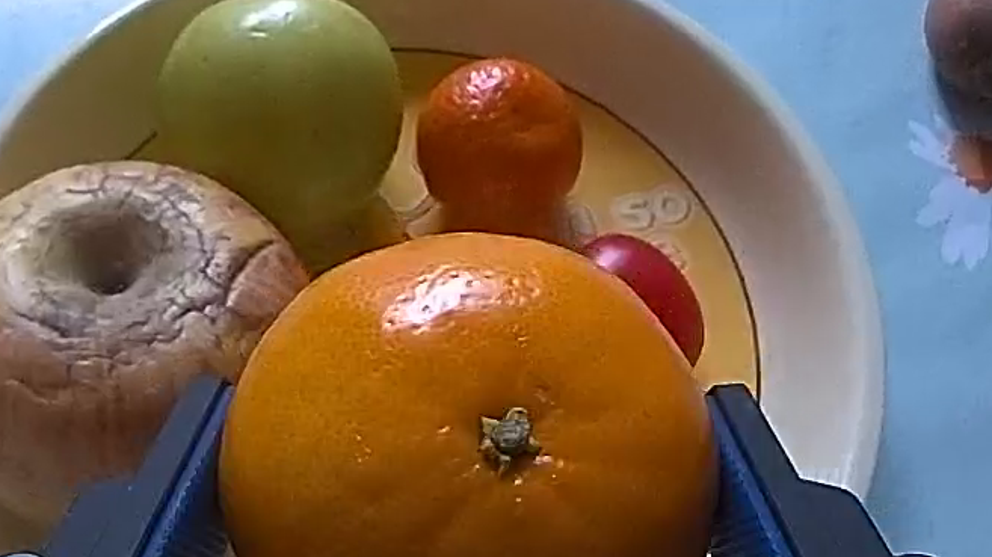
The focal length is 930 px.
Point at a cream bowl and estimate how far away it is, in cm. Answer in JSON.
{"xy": [811, 174], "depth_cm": 19.9}
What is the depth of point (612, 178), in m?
0.23
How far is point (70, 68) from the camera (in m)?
0.21
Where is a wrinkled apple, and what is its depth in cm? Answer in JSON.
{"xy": [89, 316], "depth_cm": 13.7}
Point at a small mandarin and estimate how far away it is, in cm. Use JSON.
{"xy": [494, 142], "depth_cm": 19.7}
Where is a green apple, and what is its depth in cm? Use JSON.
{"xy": [280, 103], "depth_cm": 18.5}
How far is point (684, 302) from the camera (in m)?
0.19
